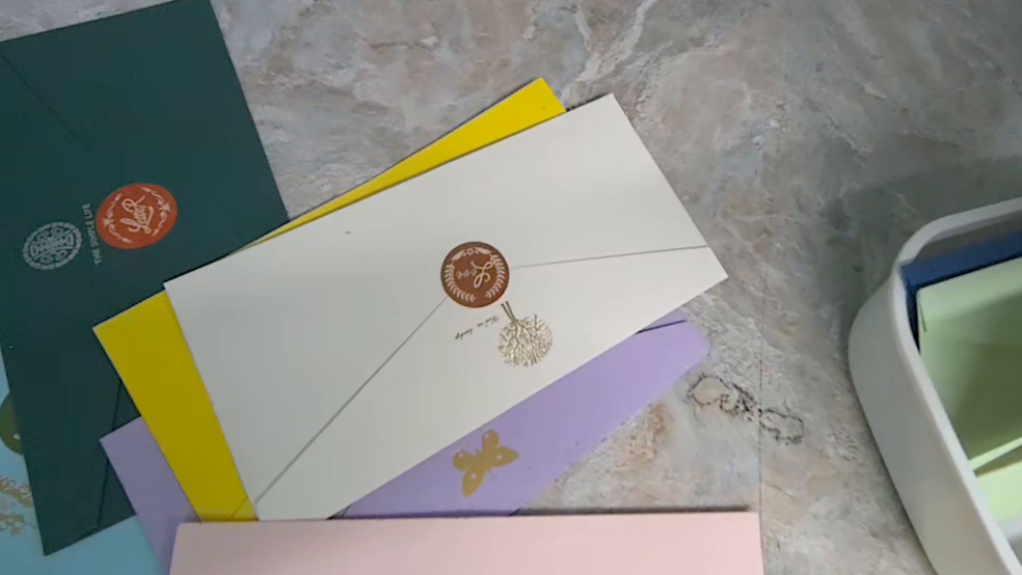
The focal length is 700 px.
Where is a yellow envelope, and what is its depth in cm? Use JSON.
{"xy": [142, 336], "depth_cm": 27.8}
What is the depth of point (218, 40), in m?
0.344
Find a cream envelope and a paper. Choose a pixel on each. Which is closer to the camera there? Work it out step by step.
Cream envelope: at (371, 332), depth ≈ 29.8 cm
Paper: at (135, 458), depth ≈ 26.3 cm
Compare the depths: 26.3 < 29.8
Closer: paper
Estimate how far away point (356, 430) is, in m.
0.281
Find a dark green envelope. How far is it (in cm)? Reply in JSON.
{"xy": [115, 155], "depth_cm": 30.9}
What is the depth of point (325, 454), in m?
0.275
